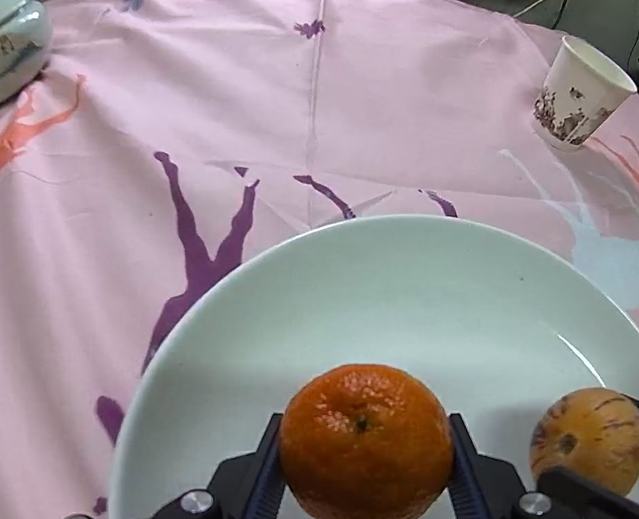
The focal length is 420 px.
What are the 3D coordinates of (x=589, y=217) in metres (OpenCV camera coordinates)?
(0.188, -0.035, 0.253)

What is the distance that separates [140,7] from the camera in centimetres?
37.3

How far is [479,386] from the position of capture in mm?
171

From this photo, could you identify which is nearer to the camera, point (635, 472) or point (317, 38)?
point (635, 472)

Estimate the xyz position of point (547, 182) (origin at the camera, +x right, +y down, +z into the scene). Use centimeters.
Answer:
(16.2, -6.1, 26.9)

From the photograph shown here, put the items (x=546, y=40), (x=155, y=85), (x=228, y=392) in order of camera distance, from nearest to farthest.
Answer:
(x=228, y=392) → (x=155, y=85) → (x=546, y=40)

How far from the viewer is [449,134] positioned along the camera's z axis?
286mm

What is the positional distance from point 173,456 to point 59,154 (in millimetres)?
218

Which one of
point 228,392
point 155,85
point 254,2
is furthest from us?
point 254,2

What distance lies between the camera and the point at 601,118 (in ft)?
0.878

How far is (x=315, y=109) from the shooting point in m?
0.285

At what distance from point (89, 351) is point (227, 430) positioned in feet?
0.242

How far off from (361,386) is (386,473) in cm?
2.3

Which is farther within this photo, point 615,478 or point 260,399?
point 260,399

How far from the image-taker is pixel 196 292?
0.627 ft

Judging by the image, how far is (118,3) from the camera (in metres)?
0.386

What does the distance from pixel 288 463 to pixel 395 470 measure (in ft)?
0.087

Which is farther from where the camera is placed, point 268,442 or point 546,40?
point 546,40

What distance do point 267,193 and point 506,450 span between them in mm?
176

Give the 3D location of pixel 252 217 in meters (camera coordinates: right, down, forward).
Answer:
(-0.035, -0.022, 0.215)

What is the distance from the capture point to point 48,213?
8.12 inches

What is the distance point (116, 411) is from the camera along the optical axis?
0.149 m

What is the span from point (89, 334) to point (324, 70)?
255 millimetres
